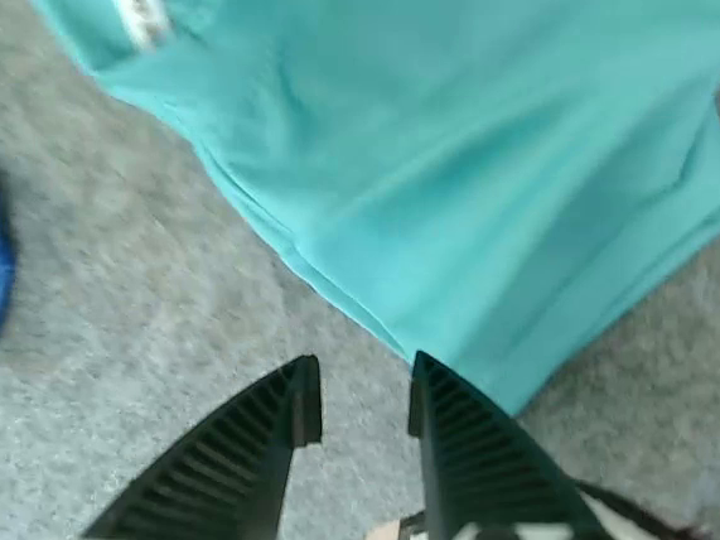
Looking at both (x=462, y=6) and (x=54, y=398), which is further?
(x=54, y=398)

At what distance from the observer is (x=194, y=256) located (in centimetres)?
19.5

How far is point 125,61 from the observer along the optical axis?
0.154 meters

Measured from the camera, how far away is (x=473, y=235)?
7.29 inches

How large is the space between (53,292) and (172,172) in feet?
0.204

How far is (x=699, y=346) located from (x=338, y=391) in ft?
0.417

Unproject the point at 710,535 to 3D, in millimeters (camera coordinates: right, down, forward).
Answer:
(136, 103, 219)

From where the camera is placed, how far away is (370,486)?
0.704ft

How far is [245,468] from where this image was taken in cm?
9.5

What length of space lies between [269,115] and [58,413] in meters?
0.139

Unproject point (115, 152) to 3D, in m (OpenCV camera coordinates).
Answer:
(-0.080, -0.038, 0.187)

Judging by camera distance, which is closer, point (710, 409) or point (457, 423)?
point (457, 423)

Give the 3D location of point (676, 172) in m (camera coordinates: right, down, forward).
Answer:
(0.101, -0.031, 0.183)

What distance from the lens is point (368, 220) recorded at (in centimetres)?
17.8

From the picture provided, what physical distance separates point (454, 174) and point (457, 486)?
111 millimetres

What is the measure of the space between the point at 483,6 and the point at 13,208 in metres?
0.166

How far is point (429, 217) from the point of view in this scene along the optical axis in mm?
182

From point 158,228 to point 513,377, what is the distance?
13.4cm

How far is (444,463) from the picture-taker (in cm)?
9.5

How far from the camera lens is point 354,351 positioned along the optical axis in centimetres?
20.3

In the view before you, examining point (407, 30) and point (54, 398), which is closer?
point (407, 30)

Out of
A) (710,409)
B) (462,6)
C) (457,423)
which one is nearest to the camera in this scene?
(457,423)

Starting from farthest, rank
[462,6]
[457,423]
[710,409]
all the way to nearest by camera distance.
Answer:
[710,409] → [462,6] → [457,423]
